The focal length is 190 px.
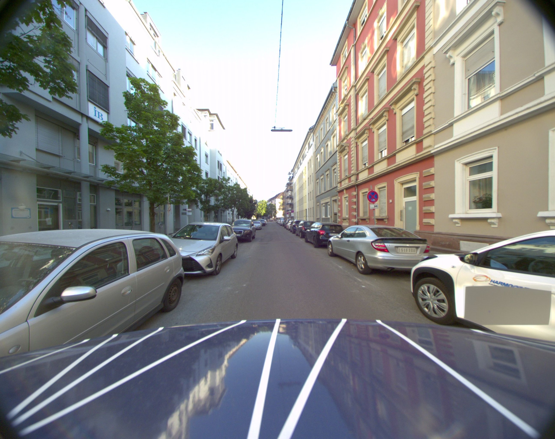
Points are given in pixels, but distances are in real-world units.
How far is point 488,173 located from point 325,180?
1802cm

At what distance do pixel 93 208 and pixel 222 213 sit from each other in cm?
2857

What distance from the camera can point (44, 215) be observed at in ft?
33.8

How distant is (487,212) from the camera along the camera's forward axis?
645 centimetres

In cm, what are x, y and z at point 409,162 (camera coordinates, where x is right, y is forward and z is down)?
(620, 924, -278)

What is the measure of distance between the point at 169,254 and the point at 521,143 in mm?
9123

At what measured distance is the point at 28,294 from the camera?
1.63m

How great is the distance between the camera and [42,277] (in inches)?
69.7

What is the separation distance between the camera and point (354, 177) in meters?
15.5

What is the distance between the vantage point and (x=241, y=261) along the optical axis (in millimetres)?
8131

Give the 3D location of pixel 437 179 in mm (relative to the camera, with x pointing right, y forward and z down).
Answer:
(6503, 7986, -1719)

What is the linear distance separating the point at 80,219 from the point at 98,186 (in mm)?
3827

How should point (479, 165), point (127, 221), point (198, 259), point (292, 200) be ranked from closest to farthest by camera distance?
point (198, 259) → point (479, 165) → point (127, 221) → point (292, 200)

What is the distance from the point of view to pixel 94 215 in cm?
1190

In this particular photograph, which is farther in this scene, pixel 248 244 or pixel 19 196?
pixel 248 244

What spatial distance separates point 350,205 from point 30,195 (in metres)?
18.2

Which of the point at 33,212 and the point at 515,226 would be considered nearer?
the point at 515,226

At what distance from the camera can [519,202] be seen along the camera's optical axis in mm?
5331

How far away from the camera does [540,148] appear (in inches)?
193

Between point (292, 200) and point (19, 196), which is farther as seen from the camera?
point (292, 200)

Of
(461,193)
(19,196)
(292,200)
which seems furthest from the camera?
(292,200)

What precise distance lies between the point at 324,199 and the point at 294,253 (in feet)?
54.3

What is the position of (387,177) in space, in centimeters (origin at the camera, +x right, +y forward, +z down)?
(635, 1134, -256)
